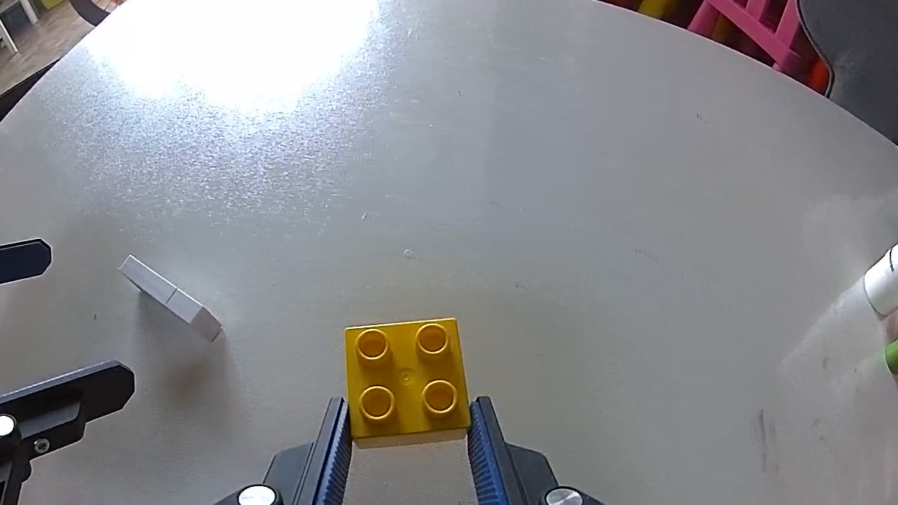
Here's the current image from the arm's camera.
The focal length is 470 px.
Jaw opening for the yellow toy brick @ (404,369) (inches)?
The real width of the yellow toy brick @ (404,369) is roughly 1.2 inches.
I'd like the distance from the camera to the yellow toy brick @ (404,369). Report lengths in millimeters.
In camera coordinates, the yellow toy brick @ (404,369) has a depth of 122 millimeters.
